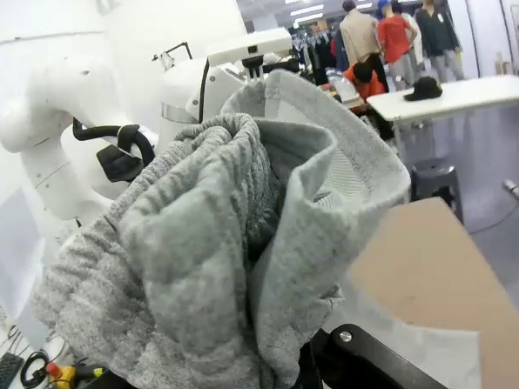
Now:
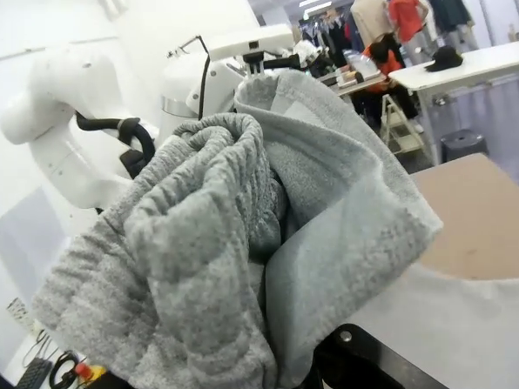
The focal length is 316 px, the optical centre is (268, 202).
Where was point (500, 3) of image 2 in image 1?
[490, 31]
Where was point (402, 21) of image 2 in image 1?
[390, 42]
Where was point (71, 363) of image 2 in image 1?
[42, 361]
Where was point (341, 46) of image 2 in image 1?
[326, 63]
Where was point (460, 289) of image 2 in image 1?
[394, 333]
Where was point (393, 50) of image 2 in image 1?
[377, 70]
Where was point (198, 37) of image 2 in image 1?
[185, 44]
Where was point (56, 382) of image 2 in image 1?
[27, 378]
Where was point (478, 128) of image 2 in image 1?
[454, 154]
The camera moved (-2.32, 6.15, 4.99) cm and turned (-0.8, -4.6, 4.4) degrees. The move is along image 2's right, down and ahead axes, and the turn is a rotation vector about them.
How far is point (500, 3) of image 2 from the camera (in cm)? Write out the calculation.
In image 1: (490, 31)
Lens distortion: too large to triangulate
Depth by eye: about 319.8 cm
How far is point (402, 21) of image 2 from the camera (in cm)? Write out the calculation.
In image 1: (390, 42)
Lens distortion: too large to triangulate
Depth by eye: about 293.7 cm
